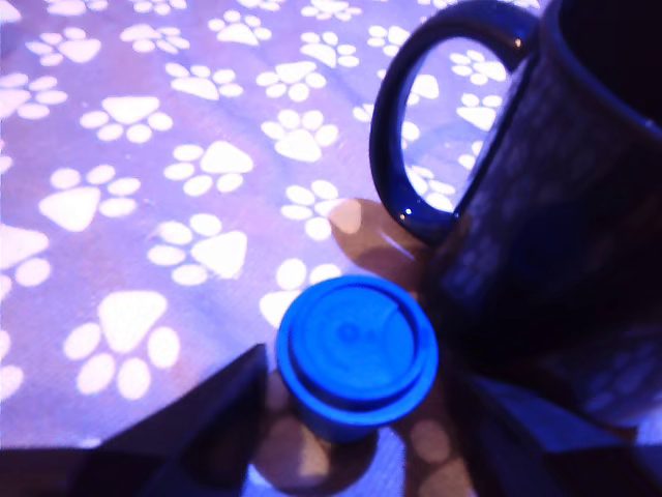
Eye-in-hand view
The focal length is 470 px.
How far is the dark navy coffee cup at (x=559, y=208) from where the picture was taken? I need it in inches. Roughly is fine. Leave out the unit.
3

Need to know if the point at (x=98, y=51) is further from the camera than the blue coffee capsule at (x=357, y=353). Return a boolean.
True

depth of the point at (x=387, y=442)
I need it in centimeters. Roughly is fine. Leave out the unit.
13

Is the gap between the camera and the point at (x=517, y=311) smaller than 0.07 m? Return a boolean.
False

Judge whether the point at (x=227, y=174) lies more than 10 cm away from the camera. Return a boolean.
True

